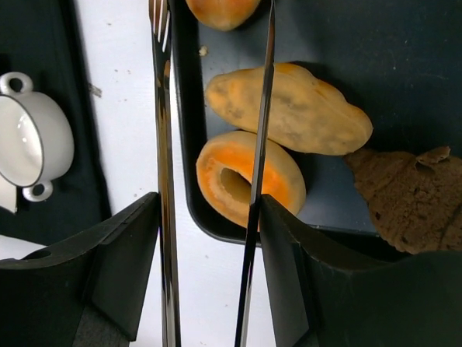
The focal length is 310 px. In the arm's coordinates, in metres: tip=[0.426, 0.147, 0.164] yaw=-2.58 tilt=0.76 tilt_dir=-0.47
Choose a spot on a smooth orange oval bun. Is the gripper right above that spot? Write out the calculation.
Smooth orange oval bun: at (221, 1)
Spot straight below the gripper: (268, 158)
Gap right in the image ≈ -0.042 m
Gap up in the image ≈ 0.116 m
Image right, in the arm's axes = (cos(yaw), sin(yaw)) = (cos(-2.58), sin(-2.58)) = (-0.846, -0.533)
Image up, in the arm's axes = (-sin(yaw), cos(yaw)) = (0.533, -0.846)
Move = gap right × image right + gap up × image up = -0.042 × (-0.846, -0.533) + 0.116 × (0.533, -0.846) = (0.097, -0.076) m
New position = tip + move = (0.426, 0.147) + (0.097, -0.076) = (0.523, 0.071) m
Length of the move = √(0.097² + (-0.076)²) = 0.123 m
Lined up (within 0.02 m)? 0.123 ≥ 0.02, so no
